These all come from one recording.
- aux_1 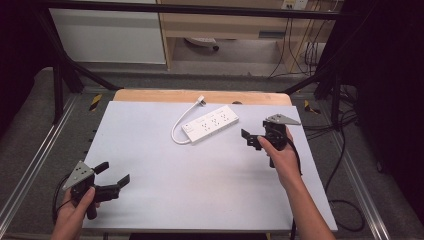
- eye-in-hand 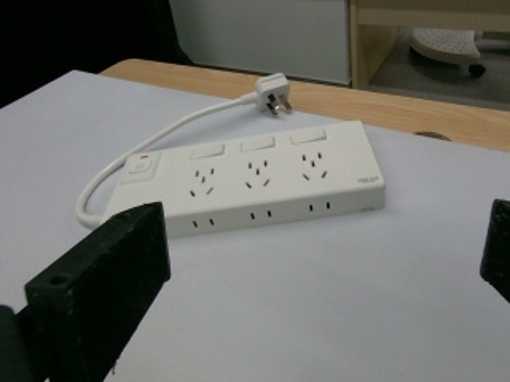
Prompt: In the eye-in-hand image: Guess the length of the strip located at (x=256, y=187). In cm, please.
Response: 20.9

